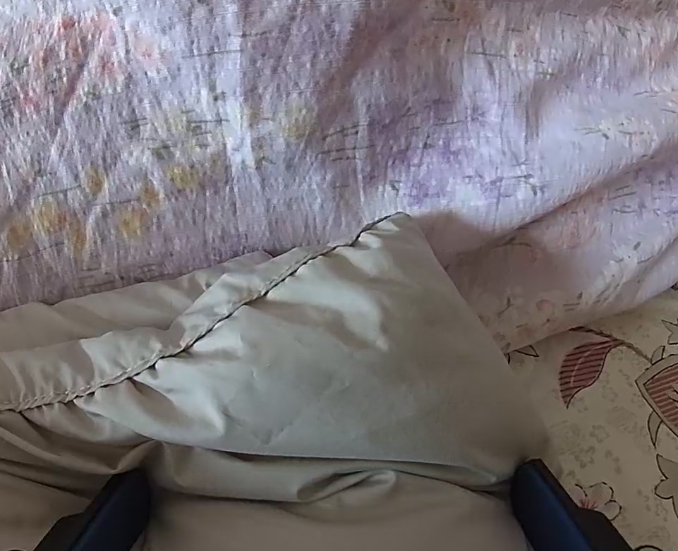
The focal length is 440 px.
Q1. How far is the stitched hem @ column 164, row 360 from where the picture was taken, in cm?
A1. 9.9 centimetres

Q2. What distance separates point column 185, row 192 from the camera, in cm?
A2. 11.1 centimetres

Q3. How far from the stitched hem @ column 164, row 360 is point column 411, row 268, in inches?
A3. 2.5 inches

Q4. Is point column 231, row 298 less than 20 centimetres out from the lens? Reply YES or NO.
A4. YES

